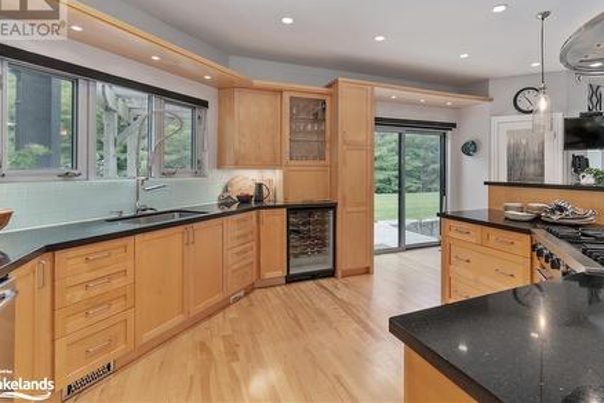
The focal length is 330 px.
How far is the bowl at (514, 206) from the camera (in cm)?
289.3
